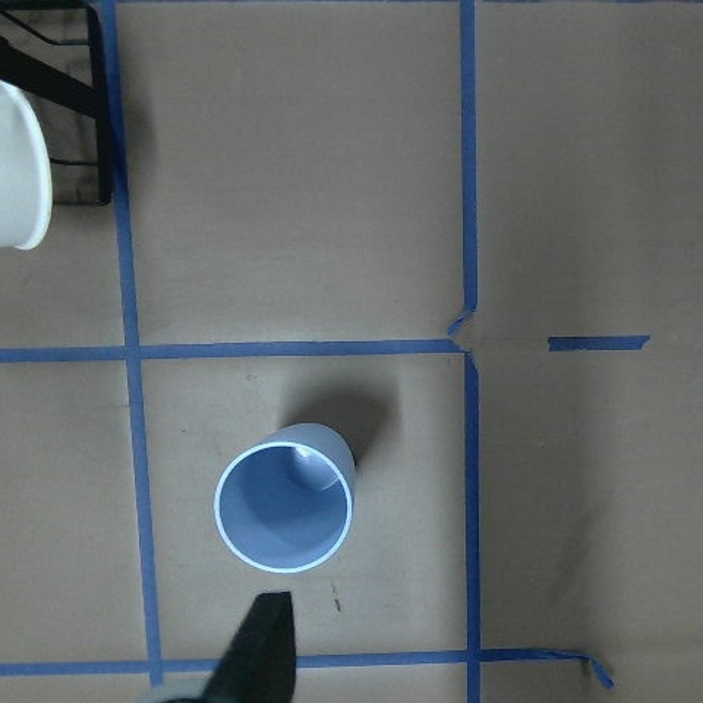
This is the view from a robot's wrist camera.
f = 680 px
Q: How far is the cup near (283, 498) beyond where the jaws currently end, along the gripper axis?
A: 12.1in
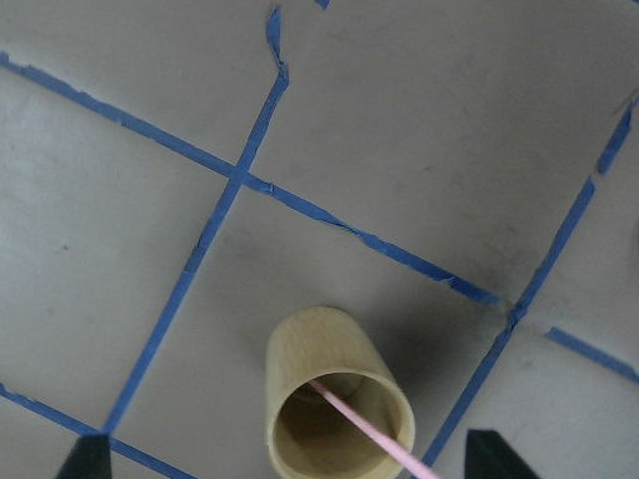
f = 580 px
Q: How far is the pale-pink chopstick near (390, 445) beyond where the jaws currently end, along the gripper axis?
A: 6.3in
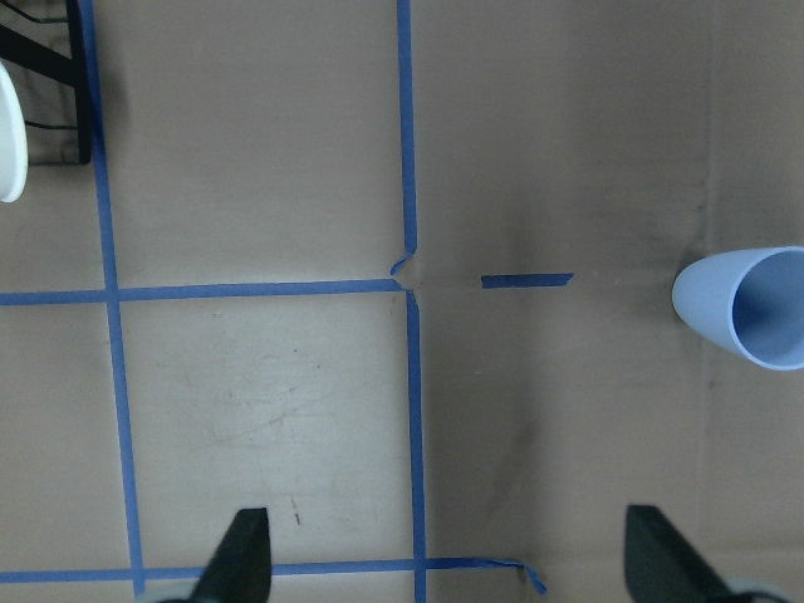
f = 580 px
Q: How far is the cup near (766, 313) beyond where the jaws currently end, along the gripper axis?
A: 11.0in
